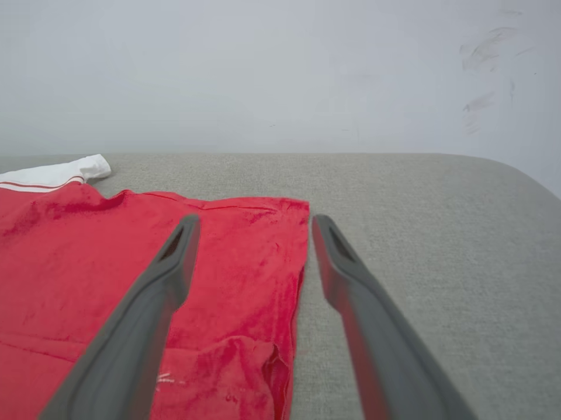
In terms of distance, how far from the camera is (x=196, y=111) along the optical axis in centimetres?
54.3

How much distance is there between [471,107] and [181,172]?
1.721 feet

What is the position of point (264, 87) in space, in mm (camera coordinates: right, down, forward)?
(-30, -226, 517)

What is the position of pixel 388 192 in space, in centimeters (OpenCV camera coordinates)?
(12.0, -2.0, 33.0)

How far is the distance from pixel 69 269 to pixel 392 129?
0.56 m

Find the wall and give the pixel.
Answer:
[231,76]

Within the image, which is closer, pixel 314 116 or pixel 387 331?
pixel 387 331

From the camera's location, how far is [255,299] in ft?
0.68

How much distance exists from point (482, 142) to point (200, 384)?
25.42 inches

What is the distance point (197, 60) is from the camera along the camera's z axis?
489mm

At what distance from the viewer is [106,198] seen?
30.8cm

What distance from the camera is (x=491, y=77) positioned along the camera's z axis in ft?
1.65

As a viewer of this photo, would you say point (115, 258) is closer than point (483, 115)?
Yes

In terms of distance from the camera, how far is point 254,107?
21.18 inches

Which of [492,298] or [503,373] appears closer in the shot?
[503,373]

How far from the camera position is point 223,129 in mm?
565

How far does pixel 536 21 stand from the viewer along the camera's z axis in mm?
453

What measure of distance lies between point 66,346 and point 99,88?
1.700 feet
